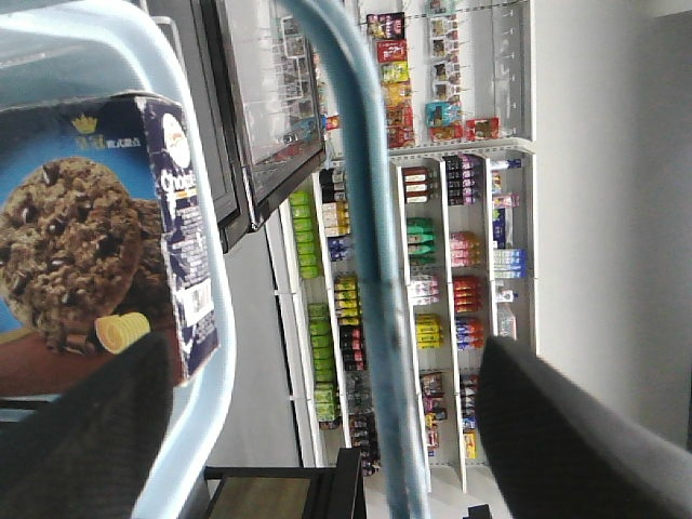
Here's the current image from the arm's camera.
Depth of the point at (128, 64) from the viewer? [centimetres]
about 25.4 cm
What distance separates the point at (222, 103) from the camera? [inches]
about 31.2 in
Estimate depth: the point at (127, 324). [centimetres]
about 23.4 cm
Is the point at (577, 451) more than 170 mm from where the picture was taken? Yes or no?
no
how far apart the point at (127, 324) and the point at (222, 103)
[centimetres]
about 61.2 cm
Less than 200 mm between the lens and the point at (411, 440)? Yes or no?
yes
